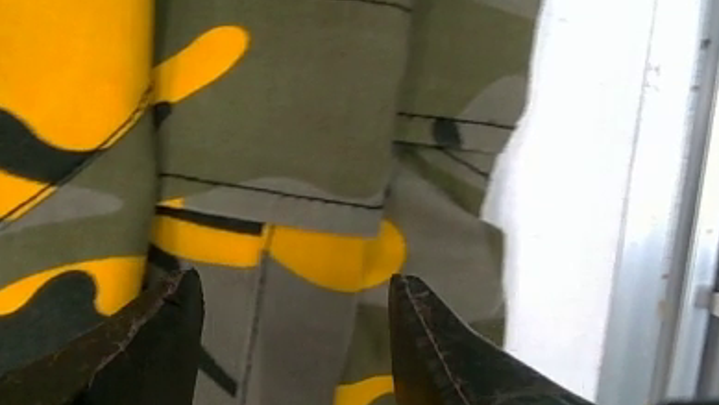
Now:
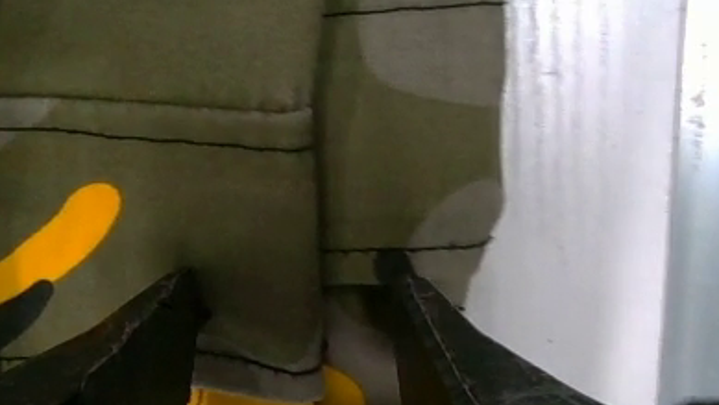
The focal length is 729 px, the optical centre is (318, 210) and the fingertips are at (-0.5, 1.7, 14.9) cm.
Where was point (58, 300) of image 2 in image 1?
[175, 119]
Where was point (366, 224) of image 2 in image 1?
[430, 96]
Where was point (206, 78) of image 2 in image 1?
out of view
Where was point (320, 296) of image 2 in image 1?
[390, 143]
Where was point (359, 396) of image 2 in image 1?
[402, 247]
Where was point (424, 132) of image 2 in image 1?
[481, 30]
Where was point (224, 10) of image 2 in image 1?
out of view
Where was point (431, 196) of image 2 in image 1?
[480, 81]
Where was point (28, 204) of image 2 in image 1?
[166, 36]
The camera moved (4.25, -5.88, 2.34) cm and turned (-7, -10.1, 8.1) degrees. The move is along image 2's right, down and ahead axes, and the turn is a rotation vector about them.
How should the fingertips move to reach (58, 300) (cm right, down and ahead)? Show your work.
In image 1: (175, 119)
Lens distortion: small
With the camera's turn undone = (175, 119) rotated by (7, 10.1, -8.1) degrees = (286, 42)
Disparity in y = 42 - 300 = -258 px
Pixels from centre = 42 - 210 = -168 px
Depth = (focal length * move down - pixels from centre * move ahead) / disparity = (729 * (-5.88) - (-168) * 2.34) / (-258) = (-4286.52 - (-393.12)) / (-258) = -3893.4 / (-258) = 15.1 cm
Right of the camera = (x - centre x) * depth / focal length = (58 - 318) * 15.1 / 729 = -5.4 cm
Down from the camera = (y - centre y) * depth / focal length = (300 - 210) * 15.1 / 729 = 1.9 cm
From the fingertips = (right, down, depth) - fingertips = (-5.4, 1.9, 15.1) - (-0.5, 1.7, 14.9) = (-4.9, 0.2, 0.2) cm
If I closed now, would that point be between the fingertips? maybe
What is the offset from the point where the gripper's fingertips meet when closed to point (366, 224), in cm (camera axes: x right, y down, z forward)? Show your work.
In image 1: (430, 96)
Lens distortion: small
With the camera's turn undone = (430, 96) rotated by (7, 10.1, -8.1) degrees = (546, -30)
Disparity in y = -30 - 224 = -254 px
Pixels from centre = -30 - 210 = -240 px
Depth = (focal length * move down - pixels from centre * move ahead) / disparity = (729 * (-5.88) - (-240) * 2.34) / (-254) = (-4286.52 - (-561.6)) / (-254) = -3724.92 / (-254) = 14.7 cm
Right of the camera = (x - centre x) * depth / focal length = (366 - 318) * 14.7 / 729 = 1.0 cm
Down from the camera = (y - centre y) * depth / focal length = (224 - 210) * 14.7 / 729 = 0.3 cm
From the fingertips = (right, down, depth) - fingertips = (1.0, 0.3, 14.7) - (-0.5, 1.7, 14.9) = (1.5, -1.4, -0.2) cm
If I closed now, would that point be between the fingertips? maybe
